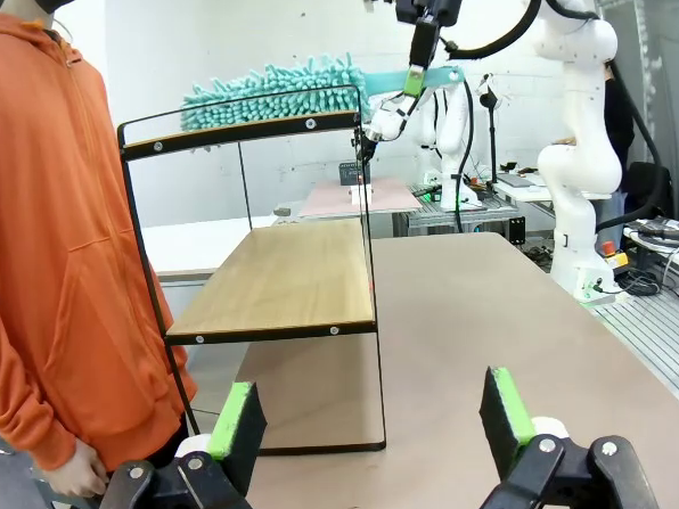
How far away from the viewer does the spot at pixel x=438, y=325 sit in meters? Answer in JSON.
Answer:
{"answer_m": 0.664}
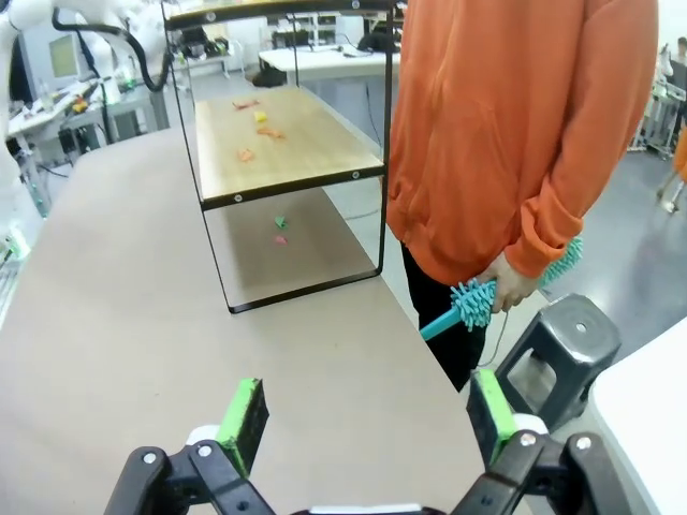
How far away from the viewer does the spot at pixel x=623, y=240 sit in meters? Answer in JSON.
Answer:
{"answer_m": 2.035}
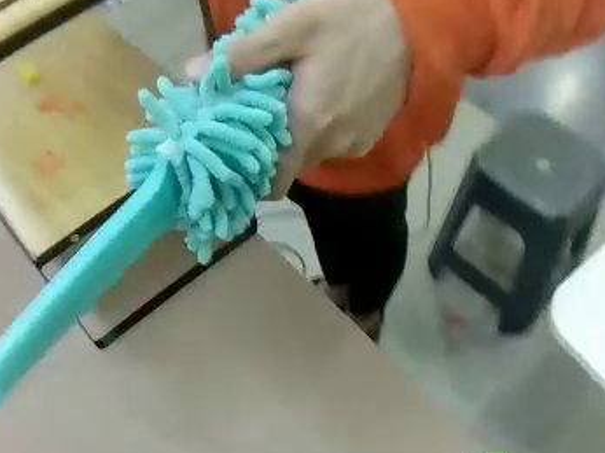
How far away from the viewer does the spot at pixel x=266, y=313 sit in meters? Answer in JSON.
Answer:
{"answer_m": 0.606}
